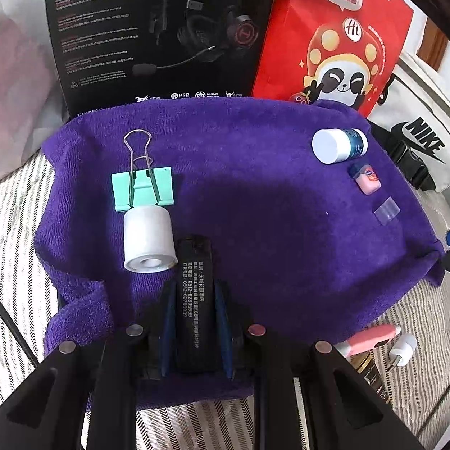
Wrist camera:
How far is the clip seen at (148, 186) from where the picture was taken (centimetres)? 14.6
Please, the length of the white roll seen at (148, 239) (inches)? 1.5
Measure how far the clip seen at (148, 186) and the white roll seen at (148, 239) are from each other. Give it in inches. 1.9
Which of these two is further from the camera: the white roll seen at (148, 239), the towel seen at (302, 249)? towel
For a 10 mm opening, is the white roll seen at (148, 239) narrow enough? no
